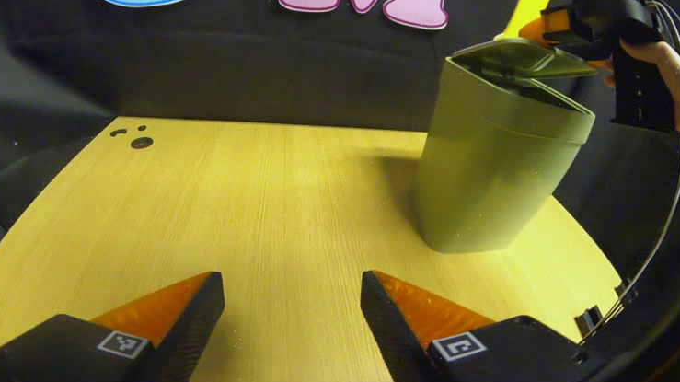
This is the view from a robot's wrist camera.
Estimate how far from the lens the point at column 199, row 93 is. 57.0 centimetres
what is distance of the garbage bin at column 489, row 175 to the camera 32.3 centimetres
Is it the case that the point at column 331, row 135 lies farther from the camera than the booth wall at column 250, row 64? Yes
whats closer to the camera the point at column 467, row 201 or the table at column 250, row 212 The point at column 467, row 201
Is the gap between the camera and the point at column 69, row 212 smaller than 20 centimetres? No
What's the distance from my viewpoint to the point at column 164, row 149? 54.2 centimetres
